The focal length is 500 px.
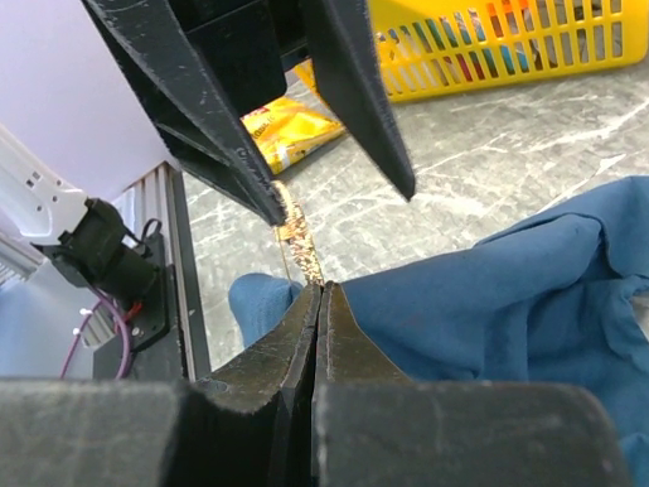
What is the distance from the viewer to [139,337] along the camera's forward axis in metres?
0.590

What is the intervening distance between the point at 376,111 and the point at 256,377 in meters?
0.121

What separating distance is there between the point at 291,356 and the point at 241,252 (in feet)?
1.717

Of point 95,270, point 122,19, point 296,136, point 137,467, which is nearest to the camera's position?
point 137,467

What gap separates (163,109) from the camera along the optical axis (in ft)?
0.609

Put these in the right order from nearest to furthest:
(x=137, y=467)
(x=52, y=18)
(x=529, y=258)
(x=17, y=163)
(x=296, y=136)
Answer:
(x=137, y=467)
(x=529, y=258)
(x=17, y=163)
(x=296, y=136)
(x=52, y=18)

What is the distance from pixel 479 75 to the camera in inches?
20.84

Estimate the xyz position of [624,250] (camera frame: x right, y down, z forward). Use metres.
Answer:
(0.209, 0.005, 0.336)

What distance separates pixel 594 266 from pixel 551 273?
0.052m

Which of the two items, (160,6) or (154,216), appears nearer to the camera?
(160,6)

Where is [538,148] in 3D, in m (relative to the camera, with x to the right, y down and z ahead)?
(0.204, -0.091, 0.463)

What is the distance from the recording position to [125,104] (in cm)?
79.4

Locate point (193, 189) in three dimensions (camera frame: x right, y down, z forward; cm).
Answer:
(-20.1, -8.3, 76.7)

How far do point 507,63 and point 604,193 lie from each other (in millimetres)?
220

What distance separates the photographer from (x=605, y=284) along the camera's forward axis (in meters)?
0.334

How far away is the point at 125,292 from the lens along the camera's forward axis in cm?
61.6

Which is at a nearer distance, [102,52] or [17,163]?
[17,163]

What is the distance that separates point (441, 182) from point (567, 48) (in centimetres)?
17.5

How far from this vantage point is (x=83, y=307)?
2.330 ft

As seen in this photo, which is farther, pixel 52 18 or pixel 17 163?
pixel 52 18

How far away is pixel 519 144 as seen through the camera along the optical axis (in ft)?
1.564

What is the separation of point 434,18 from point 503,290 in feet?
1.027

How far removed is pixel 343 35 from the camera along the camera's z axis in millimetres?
167
